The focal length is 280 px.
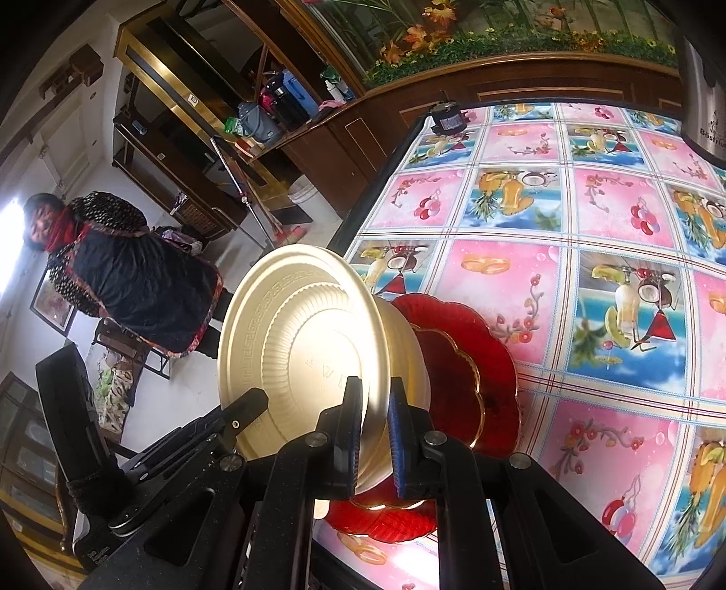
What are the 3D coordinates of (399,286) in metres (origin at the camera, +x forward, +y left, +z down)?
(0.322, -0.033, -0.030)

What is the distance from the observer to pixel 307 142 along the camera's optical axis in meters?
1.35

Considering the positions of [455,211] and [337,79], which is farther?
[337,79]

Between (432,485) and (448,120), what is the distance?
1.823 feet

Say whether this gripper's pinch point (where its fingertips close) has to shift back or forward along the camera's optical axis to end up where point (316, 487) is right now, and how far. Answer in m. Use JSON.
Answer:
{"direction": "back", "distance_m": 0.061}

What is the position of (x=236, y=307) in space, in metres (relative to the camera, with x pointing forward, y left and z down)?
(0.189, 0.099, -0.004)

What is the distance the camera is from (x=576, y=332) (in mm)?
191

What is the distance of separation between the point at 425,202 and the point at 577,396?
31.7 centimetres

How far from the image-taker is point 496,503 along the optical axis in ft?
0.20

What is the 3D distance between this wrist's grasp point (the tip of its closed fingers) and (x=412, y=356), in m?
0.04

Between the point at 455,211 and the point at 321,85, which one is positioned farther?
the point at 321,85

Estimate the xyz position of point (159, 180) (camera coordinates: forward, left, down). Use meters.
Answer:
(3.110, 3.333, -2.091)

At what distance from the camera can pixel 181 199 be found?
3.14 metres

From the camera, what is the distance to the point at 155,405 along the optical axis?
7.513 ft

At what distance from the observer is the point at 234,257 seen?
2.78 meters

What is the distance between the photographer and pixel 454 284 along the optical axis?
0.926 feet

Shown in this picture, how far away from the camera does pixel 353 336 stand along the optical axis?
0.602ft

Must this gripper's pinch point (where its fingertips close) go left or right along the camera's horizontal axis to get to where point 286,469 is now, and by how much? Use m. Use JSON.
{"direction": "left", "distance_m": 0.024}

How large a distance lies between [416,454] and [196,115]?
239.9 cm

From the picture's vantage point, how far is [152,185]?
306.2cm

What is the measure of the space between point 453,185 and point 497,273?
0.581 feet

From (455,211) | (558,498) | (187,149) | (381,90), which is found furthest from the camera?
(187,149)

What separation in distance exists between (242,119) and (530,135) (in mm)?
1697

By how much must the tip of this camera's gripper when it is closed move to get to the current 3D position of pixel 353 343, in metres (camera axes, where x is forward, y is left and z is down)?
(0.053, 0.012, -0.016)

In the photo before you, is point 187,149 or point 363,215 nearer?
point 363,215

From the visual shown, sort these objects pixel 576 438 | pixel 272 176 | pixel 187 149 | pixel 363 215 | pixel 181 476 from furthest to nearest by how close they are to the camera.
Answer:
pixel 187 149
pixel 272 176
pixel 363 215
pixel 576 438
pixel 181 476

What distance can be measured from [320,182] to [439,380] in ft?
5.72
